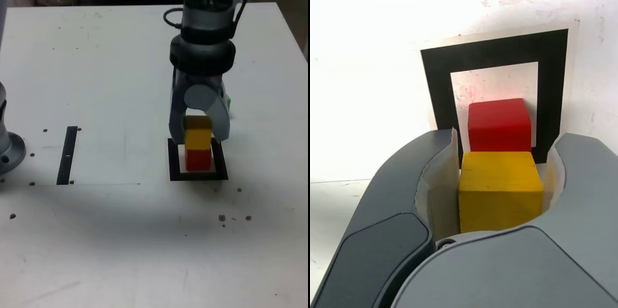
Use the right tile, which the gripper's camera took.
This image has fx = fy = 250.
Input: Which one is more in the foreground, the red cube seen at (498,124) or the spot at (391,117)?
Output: the red cube seen at (498,124)
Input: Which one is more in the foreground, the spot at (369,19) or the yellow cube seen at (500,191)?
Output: the yellow cube seen at (500,191)
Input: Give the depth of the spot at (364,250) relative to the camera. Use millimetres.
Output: approx. 65 millimetres
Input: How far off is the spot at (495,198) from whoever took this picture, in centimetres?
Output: approx. 12.0 centimetres
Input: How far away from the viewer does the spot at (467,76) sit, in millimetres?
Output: approx. 182 millimetres
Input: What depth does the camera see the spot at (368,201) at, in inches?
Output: approx. 3.1 inches
